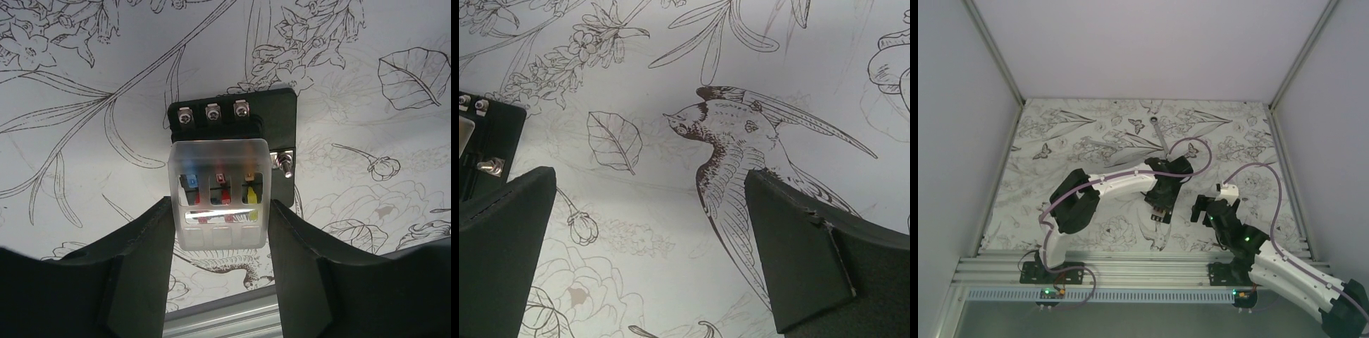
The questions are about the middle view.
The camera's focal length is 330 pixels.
Q: How far in front of the end effector tip, along its axis, is the box located at <483, 130>? Answer in mm. Answer in JSON.
A: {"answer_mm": 67}
Q: From the jaws, how far left or right is the box located at <483, 130>? Answer in mm. Answer in JSON. Positive means right.
A: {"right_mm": -113}
